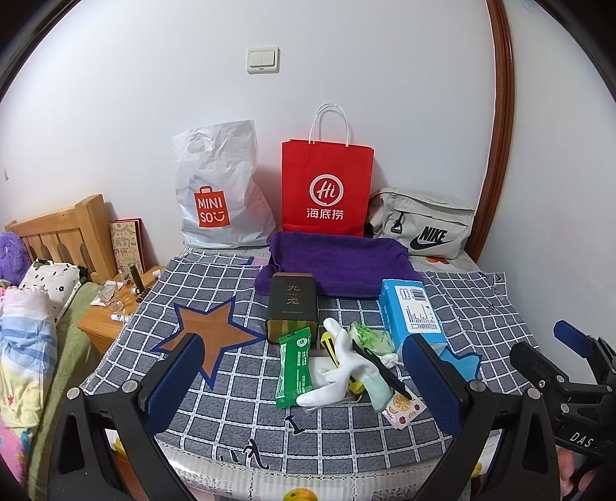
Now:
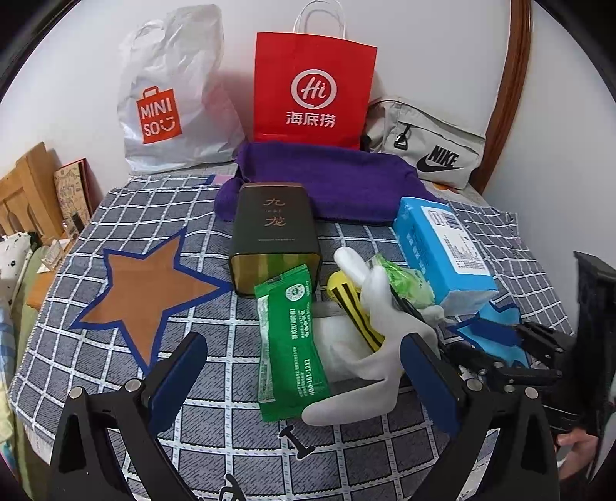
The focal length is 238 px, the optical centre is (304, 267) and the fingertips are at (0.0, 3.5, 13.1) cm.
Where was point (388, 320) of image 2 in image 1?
[341, 356]
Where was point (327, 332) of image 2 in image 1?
[317, 363]
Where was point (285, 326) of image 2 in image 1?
[294, 360]
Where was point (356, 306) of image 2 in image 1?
[334, 351]
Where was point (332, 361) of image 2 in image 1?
[317, 378]
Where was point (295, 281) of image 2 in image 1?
[302, 336]
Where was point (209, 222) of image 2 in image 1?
[251, 295]
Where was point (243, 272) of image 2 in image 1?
[273, 329]
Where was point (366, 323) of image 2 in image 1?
[336, 359]
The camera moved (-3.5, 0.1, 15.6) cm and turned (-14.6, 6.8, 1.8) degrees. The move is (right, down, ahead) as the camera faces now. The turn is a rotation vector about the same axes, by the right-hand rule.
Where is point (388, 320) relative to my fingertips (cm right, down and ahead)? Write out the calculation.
Same point in image 1: (341, 356)
Lens distortion: small
Corrected for the turn = (341, 356) rotated by (14.6, -6.8, -1.8) degrees = (313, 290)
Shift in x = 313 − 388 = -75 px
Pixels from centre = 313 − 304 = 9 px
Depth = (focal length × move right − pixels from centre × move ahead) ÷ shift = (238 × (-3.5) − 9 × 15.6) ÷ (-75) = (-833 − 140.4) ÷ (-75) = -973.4 ÷ (-75) = 13.0 cm
Right of the camera ≈ 4.9 cm
Down from the camera ≈ 3.1 cm
Offset = (right, down, depth) − fingertips = (4.9, 3.1, 13.0) − (0.0, 3.5, 13.1) = (4.9, -0.4, -0.1) cm
Between the fingers? maybe
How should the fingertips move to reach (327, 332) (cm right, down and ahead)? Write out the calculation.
Same point in image 1: (317, 363)
Lens distortion: small
Corrected for the turn = (317, 363) rotated by (14.6, -6.8, -1.8) degrees = (291, 298)
Shift in x = 291 − 327 = -36 px
Pixels from centre = 291 − 304 = -13 px
Depth = (focal length × move right − pixels from centre × move ahead) ÷ shift = (238 × (-3.5) − (-13) × 15.6) ÷ (-36) = (-833 − (-202.8)) ÷ (-36) = -630.2 ÷ (-36) = 17.5 cm
Right of the camera ≈ 1.8 cm
Down from the camera ≈ 4.9 cm
Offset = (right, down, depth) − fingertips = (1.8, 4.9, 17.5) − (0.0, 3.5, 13.1) = (1.8, 1.4, 4.4) cm
Between the fingers? no
